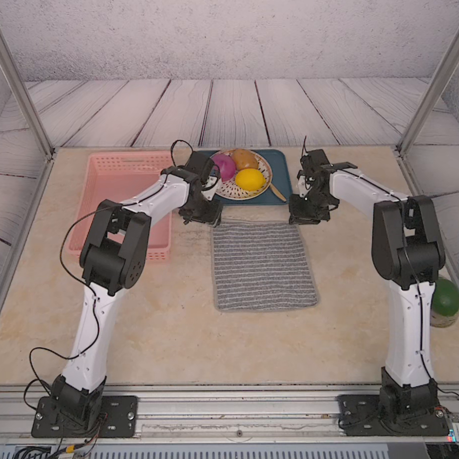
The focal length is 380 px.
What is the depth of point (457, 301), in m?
0.854
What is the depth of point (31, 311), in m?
0.894
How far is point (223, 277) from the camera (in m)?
0.941
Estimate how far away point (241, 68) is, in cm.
105.2
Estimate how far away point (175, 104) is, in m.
1.139
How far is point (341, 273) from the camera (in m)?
0.953
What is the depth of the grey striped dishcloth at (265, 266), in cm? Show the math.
Real size ≈ 24.5 cm
Opposite edges: (265, 220), (265, 311)
Apparent size = 311 - 220 = 91 px
Depth = focal length × real size / apparent size = 380 × 24.5 / 91 = 102.3 cm
